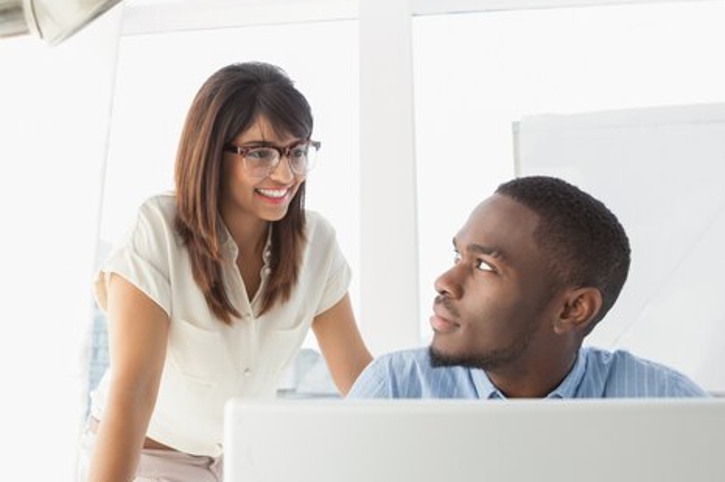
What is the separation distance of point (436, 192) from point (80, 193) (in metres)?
1.20

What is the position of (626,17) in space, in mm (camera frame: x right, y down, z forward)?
(933, -790, 2350)

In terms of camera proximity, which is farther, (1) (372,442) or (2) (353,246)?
(2) (353,246)

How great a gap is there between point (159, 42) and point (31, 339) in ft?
4.01

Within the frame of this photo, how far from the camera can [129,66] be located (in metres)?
2.55

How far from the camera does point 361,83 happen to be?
7.50ft

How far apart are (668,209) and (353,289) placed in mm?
1019

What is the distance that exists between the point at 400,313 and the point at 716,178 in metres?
1.05

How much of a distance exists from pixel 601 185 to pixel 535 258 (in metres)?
1.13

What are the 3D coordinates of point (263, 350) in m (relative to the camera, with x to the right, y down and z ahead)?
(-0.18, 0.20, 1.24)

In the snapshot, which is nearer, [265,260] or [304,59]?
[265,260]

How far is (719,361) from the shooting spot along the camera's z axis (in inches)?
76.8

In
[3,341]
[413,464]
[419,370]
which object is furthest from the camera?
[3,341]

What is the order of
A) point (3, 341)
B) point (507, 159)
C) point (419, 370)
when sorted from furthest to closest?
point (507, 159) → point (3, 341) → point (419, 370)

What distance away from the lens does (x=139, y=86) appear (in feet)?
8.34

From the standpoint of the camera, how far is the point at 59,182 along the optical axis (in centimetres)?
214

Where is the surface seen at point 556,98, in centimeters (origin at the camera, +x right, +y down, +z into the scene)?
(67, -49, 231)

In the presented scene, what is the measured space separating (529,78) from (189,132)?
4.93 feet

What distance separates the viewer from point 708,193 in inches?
80.4

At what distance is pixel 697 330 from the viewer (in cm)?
197

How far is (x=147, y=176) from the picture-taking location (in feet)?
8.09

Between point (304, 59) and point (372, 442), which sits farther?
point (304, 59)

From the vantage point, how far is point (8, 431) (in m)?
1.90
